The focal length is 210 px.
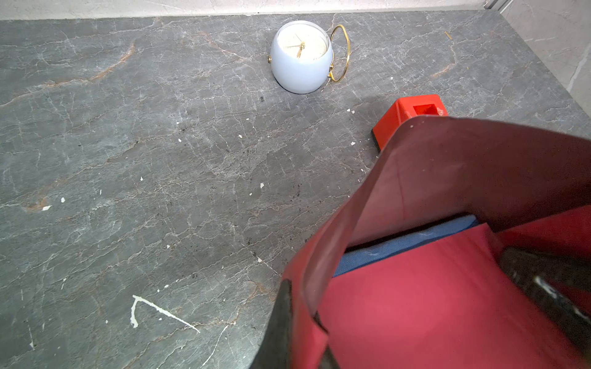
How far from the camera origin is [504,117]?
0.351m

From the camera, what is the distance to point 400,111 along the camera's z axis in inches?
9.44

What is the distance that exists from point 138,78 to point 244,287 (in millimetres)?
289

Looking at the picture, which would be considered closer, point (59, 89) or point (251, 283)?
point (251, 283)

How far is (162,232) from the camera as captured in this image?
21.4 cm

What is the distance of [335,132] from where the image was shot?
29.1 centimetres

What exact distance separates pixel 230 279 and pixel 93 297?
12.1 cm

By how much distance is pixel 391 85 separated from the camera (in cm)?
34.2

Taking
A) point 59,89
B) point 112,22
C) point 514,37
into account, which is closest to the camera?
point 59,89

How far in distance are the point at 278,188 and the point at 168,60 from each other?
0.787 ft

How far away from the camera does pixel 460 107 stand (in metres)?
0.346

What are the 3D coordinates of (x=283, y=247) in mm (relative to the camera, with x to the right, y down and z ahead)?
(-12, 74, 225)

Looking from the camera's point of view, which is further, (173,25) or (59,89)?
(173,25)

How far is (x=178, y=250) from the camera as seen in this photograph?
0.210 m

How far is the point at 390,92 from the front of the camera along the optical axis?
1.103 feet

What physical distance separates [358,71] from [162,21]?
1.051 ft

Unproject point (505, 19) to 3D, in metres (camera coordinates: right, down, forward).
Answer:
(0.521, -0.358, 0.506)
